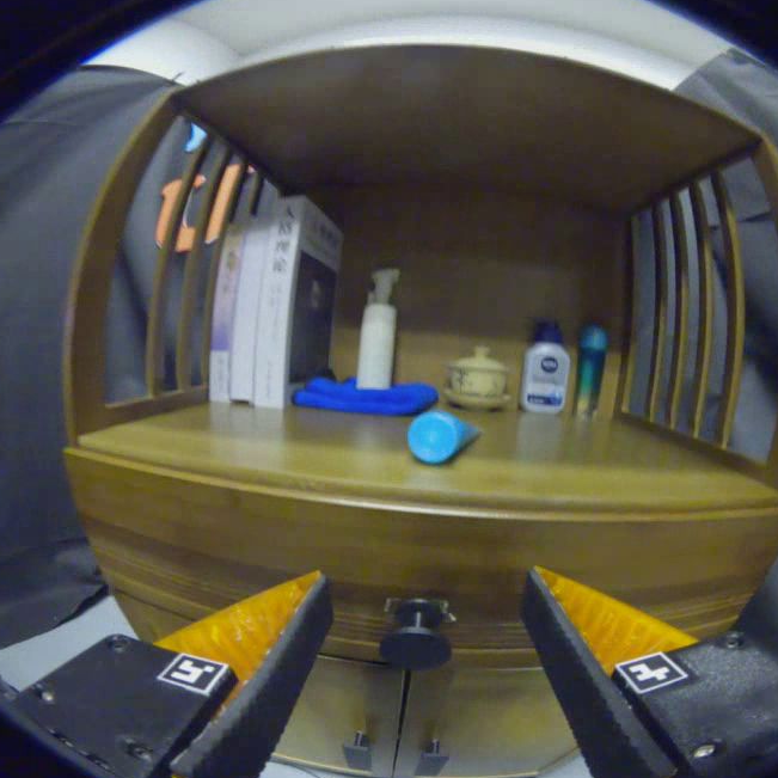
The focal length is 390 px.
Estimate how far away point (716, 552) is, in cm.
18.0
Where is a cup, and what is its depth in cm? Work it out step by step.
Position in the image: (479, 377)
Edges: (449, 375), (508, 380)
Apparent size = √((508 − 449)² + (380 − 375)²) = 59 px
Physical size ≈ 7.1 cm
Distance = focal length × physical size / apparent size = 390 × 7.1 / 59 = 46.9 cm
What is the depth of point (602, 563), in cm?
18.0
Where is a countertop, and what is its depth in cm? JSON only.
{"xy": [253, 452], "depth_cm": 21.8}
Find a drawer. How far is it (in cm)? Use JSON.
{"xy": [421, 565], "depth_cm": 18.3}
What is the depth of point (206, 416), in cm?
30.5
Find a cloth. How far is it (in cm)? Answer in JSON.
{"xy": [363, 397], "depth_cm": 38.3}
